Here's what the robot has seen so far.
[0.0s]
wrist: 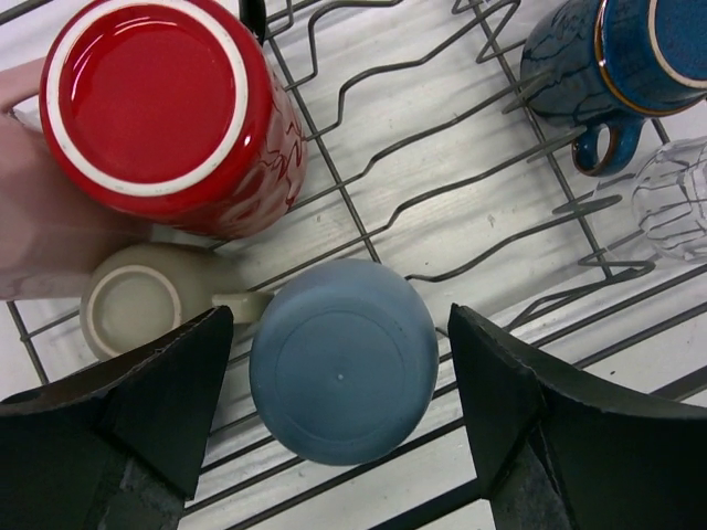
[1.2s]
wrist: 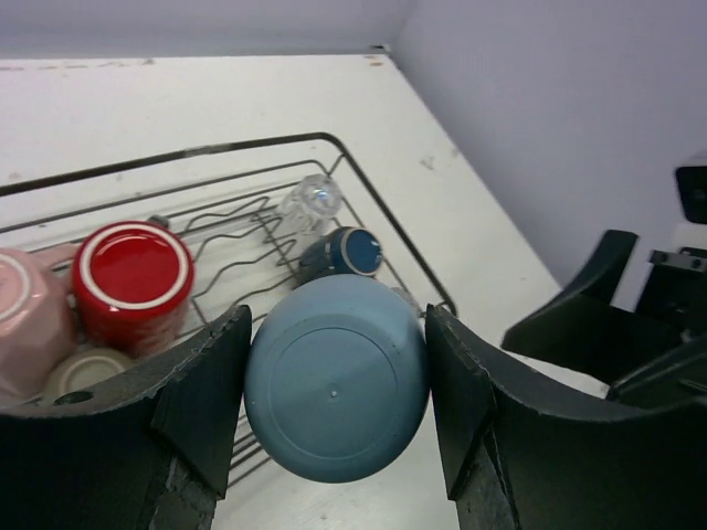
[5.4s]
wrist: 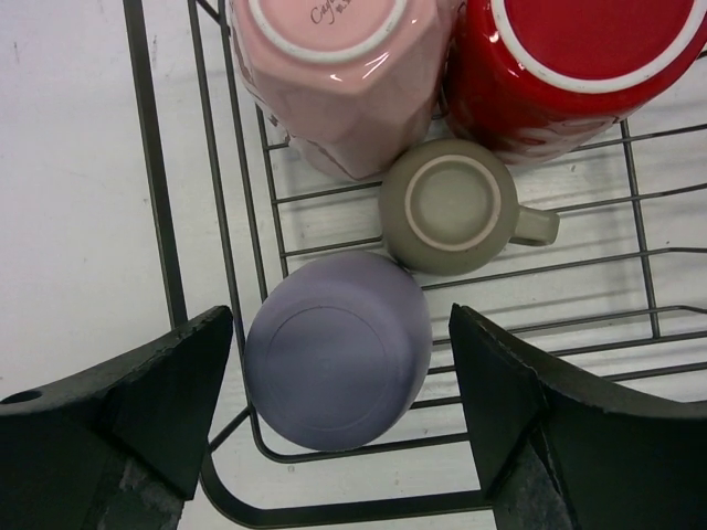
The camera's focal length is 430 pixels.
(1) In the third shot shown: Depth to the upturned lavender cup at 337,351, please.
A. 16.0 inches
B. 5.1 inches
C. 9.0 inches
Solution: B
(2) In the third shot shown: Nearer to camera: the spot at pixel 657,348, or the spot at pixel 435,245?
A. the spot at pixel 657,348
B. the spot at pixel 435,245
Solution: B
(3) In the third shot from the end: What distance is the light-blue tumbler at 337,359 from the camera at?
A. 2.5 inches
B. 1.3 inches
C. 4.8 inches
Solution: C
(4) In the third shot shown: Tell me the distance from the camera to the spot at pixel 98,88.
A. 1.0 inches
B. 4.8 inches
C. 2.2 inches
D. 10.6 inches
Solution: D
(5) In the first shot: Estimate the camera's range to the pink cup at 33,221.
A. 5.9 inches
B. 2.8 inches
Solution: A
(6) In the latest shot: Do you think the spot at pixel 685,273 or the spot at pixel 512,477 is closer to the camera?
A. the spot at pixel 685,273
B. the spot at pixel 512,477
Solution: B
